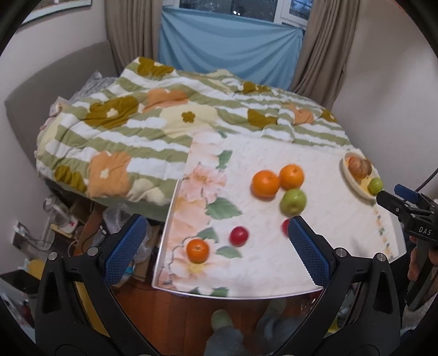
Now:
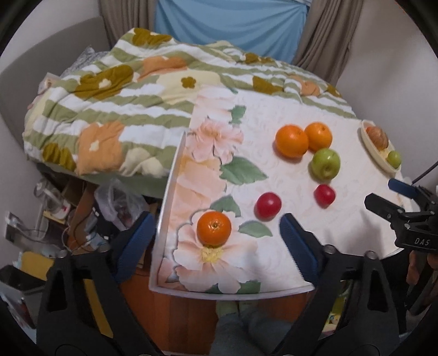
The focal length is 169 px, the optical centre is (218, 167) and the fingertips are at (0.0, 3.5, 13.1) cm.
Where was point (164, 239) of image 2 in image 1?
[164, 256]
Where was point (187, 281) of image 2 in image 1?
[177, 284]
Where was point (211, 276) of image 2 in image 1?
[194, 282]
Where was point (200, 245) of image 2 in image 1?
[188, 261]
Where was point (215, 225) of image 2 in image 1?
[198, 248]
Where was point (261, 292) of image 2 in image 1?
[229, 296]
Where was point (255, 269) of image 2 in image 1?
[227, 280]
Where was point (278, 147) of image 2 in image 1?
[253, 189]
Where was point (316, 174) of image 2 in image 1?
[284, 210]
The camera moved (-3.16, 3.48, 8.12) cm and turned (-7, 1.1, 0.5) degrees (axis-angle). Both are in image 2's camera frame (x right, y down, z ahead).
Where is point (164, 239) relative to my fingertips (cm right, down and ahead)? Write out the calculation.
Same point in image 1: (164, 256)
Lens distortion: too large to triangulate
Depth by eye ≈ 16.6 cm
Right of the camera ≈ -5.8 cm
Down from the camera ≈ 7.8 cm
From the fingertips = (right, down, depth) − fingertips = (-5.8, 7.8, 16.6) − (0.0, 3.5, 13.1) = (-5.8, 4.3, 3.5) cm
Between the fingers? no
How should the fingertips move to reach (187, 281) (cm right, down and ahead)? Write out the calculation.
Same point in image 1: (177, 284)
Lens distortion: too large to triangulate
Depth by eye ≈ 13.6 cm
Right of the camera ≈ -3.0 cm
Down from the camera ≈ 11.1 cm
From the fingertips = (right, down, depth) − fingertips = (-3.0, 11.1, 13.6) − (0.0, 3.5, 13.1) = (-3.0, 7.6, 0.5) cm
Between the fingers? no
